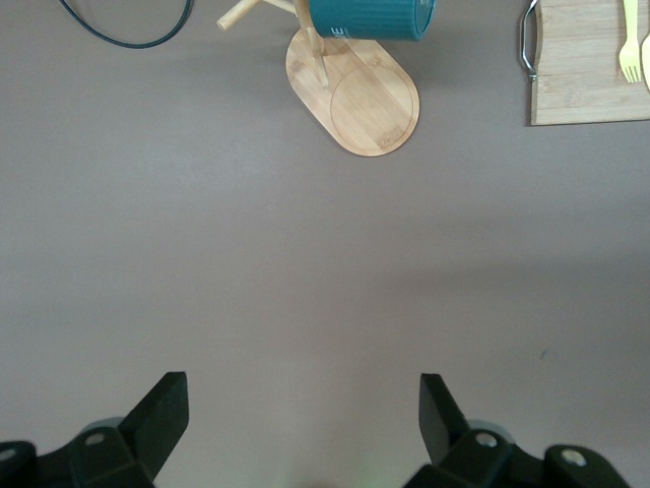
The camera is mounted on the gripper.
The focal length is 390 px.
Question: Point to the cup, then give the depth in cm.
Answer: (371, 17), 33.9 cm

